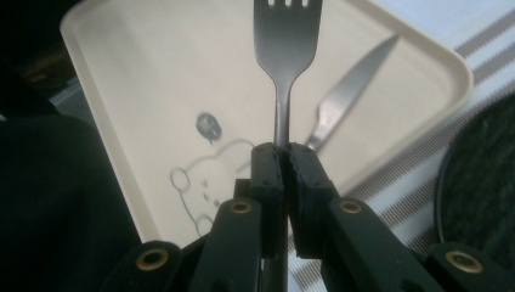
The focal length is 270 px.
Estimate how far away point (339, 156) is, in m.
0.192
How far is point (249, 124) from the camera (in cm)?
22.0
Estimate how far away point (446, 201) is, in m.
0.149
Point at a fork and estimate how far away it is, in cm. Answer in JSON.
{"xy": [287, 22], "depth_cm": 9.0}
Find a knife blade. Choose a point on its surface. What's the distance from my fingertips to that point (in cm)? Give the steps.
Where the fingertips would meet: pixel (277, 161), depth ~ 11.2 cm
Knife blade: pixel (335, 106), depth ~ 20.6 cm
Forward = object depth - fingertip depth = 20.6 - 11.2 = 9.4 cm
Right of the fingertips ~ 5.3 cm
Down from the fingertips ~ -3.7 cm
Straight-line distance = sqrt(forward**2 + right**2 + down**2) = sqrt(9.4**2 + 5.3**2 + (-3.7)**2) = 11.4 cm
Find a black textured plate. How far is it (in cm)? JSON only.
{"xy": [474, 209], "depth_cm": 14.9}
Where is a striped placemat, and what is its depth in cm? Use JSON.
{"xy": [397, 190], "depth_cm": 17.6}
